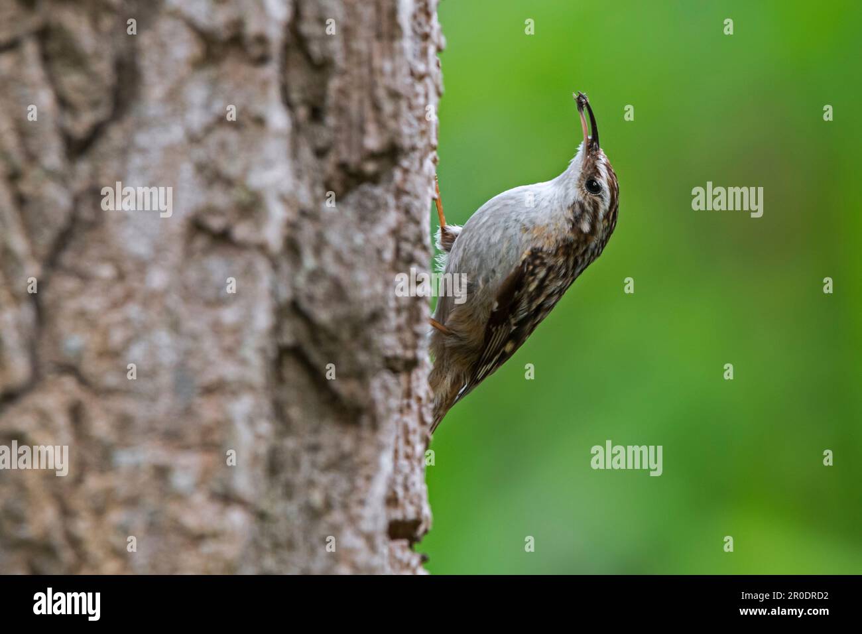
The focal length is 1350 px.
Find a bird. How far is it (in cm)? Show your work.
Pixel: (516, 266)
Edge pixels: (431, 431), (597, 126)
Apparent span = sqrt((597 - 431)^2 + (431 - 126)^2) = 347 px
Physical span: about 10.3 cm
Distance from the camera = focal length * physical span / apparent span = 1350 * 10.3 / 347 = 40.1 cm
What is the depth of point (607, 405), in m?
0.455
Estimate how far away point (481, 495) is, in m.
0.445
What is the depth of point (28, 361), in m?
0.223
